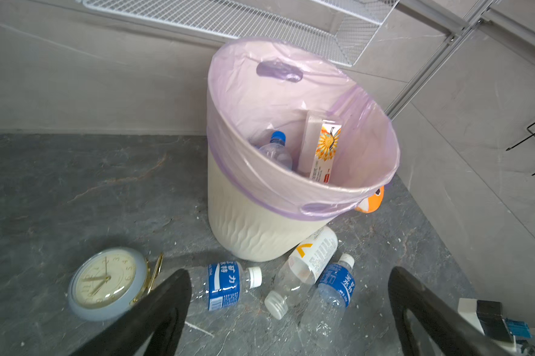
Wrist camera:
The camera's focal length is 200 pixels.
Operator: Which is the closer of the carton seen at (324,143) and the bin seen at (252,225) to the gripper's fingertips?
Robot: bin
Operator: Which way along the image's horizontal axis does the bin seen at (252,225) need to go to meet the pale-blue clock? Reply with left or right.
Robot: left
